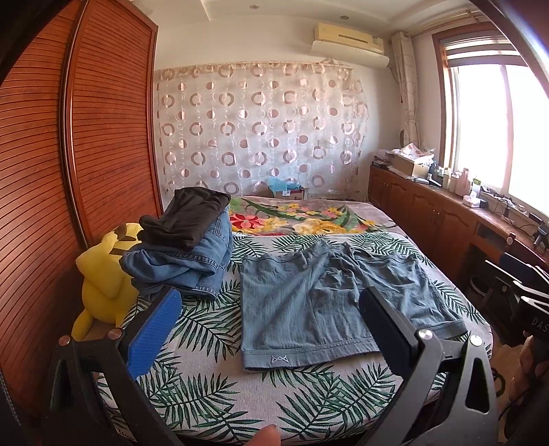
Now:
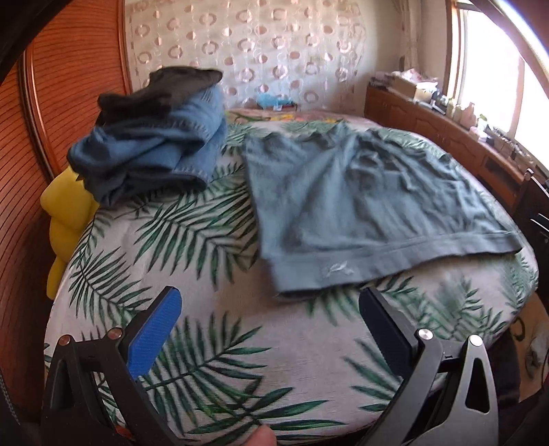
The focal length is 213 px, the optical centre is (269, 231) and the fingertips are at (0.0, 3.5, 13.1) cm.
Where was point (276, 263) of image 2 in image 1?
[247, 354]
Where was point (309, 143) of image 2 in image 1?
[290, 263]
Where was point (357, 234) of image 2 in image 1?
[301, 338]
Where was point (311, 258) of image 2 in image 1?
[267, 352]
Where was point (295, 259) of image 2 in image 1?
[257, 353]
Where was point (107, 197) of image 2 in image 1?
[149, 295]
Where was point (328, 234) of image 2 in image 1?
[281, 339]
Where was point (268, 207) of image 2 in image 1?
[250, 319]
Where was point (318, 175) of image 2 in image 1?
[288, 295]
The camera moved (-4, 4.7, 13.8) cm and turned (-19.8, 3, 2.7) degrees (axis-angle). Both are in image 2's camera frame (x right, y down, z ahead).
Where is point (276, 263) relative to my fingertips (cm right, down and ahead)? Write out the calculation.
Same point in image 1: (247, 354)
Lens distortion: large, but it mostly cancels out here
With the camera's turn undone = (247, 354) rotated by (19.8, -3, -2.7) degrees = (242, 271)
Shift in x = 242 - 276 = -34 px
Pixels from centre = 242 - 269 = -27 px
Depth = (focal length × move right - pixels from centre × move ahead) / shift = (213 × (-4) - (-27) × 13.8) / (-34) = (-852 - (-372.6)) / (-34) = -479.4 / (-34) = 14.1 cm
Right of the camera = (x - centre x) × depth / focal length = (276 - 269) × 14.1 / 213 = 0.5 cm
Down from the camera = (y - centre y) × depth / focal length = (263 - 231) × 14.1 / 213 = 2.1 cm
Offset = (right, down, depth) - fingertips = (0.5, 2.1, 14.1) - (0.0, 3.5, 13.1) = (0.5, -1.4, 1.0) cm
Is that point where the fingertips would close? maybe
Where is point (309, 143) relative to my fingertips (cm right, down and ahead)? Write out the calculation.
Same point in image 1: (290, 263)
Lens distortion: too large to triangulate
Estimated depth ≈ 30.0 cm
Right of the camera ≈ 6.1 cm
Down from the camera ≈ -13.4 cm
Offset = (right, down, depth) - fingertips = (6.1, -13.4, 30.0) - (0.0, 3.5, 13.1) = (6.1, -16.9, 16.9) cm
Is that point where the fingertips would close? no
